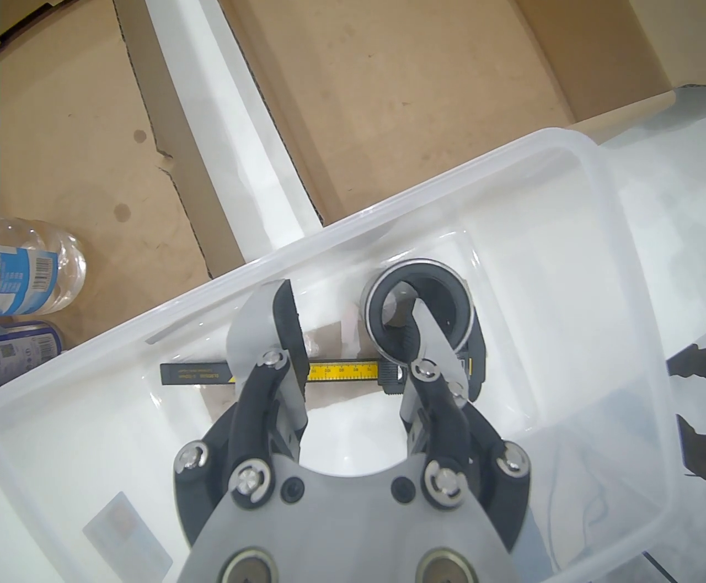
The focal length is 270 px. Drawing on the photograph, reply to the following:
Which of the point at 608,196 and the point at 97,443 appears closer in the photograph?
the point at 608,196

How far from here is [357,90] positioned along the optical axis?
0.601 feet

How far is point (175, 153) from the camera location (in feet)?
0.450

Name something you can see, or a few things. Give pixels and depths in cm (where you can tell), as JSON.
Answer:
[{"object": "black-and-yellow caliper", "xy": [342, 371], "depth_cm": 18.1}, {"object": "clear plastic bin", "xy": [442, 176]}, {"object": "black ring", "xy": [451, 301]}]

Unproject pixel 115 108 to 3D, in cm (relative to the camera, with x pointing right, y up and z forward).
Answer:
(-17.5, 14.6, 18.2)

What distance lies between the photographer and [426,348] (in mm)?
106

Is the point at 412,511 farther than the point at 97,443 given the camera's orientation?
No

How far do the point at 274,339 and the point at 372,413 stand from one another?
0.125m

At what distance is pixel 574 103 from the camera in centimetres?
17.8

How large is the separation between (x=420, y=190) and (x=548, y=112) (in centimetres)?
18.0

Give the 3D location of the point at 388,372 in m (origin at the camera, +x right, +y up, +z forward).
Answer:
(0.027, -0.047, 0.177)

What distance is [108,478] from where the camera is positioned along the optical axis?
203 mm

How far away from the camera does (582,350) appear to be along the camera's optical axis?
0.647 feet

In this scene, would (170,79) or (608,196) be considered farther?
(170,79)

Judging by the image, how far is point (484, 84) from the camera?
7.19 inches

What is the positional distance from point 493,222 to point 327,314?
5.50 inches

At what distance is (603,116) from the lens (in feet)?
0.404

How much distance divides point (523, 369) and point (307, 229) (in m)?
0.194
